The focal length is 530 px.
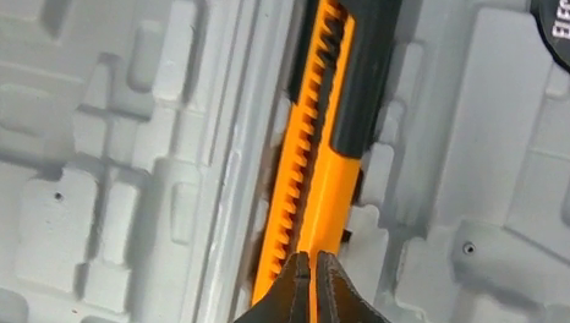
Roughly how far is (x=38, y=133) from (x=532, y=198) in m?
0.174

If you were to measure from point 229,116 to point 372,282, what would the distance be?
6.8cm

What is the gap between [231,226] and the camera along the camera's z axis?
167 mm

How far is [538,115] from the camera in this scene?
0.537 ft

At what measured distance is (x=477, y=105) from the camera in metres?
0.165

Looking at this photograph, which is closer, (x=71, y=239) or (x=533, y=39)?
(x=533, y=39)

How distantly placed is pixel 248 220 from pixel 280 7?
2.56 inches

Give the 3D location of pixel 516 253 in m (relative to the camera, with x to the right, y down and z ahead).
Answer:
(0.077, 0.031, 0.169)

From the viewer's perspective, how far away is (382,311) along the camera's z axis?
16.6cm

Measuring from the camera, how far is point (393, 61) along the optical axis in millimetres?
175

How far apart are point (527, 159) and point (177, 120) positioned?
11.6 centimetres

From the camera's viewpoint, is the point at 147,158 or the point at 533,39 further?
the point at 147,158

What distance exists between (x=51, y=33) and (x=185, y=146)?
0.212 ft

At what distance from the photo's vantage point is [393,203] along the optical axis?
0.172 m

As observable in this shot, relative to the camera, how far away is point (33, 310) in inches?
7.88

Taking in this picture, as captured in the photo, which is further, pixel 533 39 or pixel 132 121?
pixel 132 121

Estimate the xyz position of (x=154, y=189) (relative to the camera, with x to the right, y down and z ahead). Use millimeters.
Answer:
(-44, 10, 182)

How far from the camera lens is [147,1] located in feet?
0.616

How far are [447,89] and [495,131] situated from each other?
2.1 cm

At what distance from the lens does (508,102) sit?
16.2 centimetres

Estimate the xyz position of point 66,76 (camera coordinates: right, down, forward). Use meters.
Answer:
(-0.077, -0.030, 0.195)
